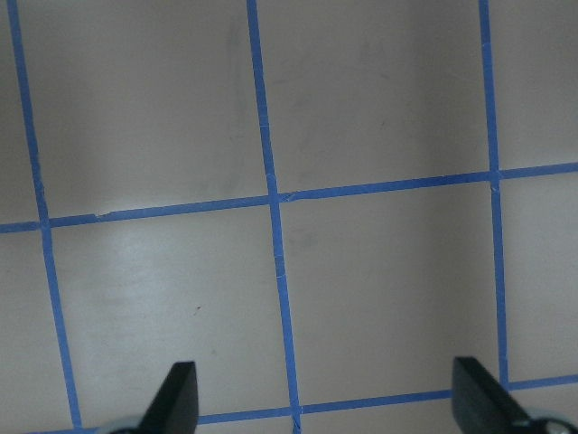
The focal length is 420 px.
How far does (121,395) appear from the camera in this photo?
0.47 meters

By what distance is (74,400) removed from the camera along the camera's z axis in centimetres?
46.9

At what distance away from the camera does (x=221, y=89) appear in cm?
43.6

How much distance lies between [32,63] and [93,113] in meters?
0.08

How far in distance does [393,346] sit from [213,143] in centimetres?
29.7

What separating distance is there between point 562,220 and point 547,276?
64 millimetres

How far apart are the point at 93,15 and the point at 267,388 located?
436mm

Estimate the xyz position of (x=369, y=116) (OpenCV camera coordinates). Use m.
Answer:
(0.083, -0.106, 0.442)

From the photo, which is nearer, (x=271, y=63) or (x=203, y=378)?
(x=271, y=63)

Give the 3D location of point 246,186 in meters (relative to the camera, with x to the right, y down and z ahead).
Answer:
(-0.048, -0.032, 0.447)

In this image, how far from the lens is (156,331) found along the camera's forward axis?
0.46 metres

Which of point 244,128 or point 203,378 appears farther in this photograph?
point 203,378

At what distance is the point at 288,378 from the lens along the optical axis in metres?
0.47

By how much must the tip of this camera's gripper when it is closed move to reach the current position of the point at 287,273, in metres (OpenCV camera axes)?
(-0.015, 0.004, 0.298)

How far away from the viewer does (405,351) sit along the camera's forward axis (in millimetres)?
470

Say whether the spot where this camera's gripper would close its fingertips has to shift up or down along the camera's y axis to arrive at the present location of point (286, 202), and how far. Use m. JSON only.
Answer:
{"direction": "up", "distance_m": 0.074}

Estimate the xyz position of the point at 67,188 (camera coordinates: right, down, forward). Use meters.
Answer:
(-0.237, -0.030, 0.445)

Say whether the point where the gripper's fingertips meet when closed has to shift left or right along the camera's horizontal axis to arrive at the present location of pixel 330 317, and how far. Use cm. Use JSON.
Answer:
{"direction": "right", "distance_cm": 3.3}

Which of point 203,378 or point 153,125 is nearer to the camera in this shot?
point 153,125

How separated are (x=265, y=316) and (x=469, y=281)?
0.23 metres

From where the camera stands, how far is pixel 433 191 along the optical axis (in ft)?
1.48

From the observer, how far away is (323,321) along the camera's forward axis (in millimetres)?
464

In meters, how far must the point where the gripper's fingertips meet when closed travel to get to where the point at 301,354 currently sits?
0.32

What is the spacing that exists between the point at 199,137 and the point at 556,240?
1.324 ft

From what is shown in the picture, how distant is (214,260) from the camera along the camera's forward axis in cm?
45.5
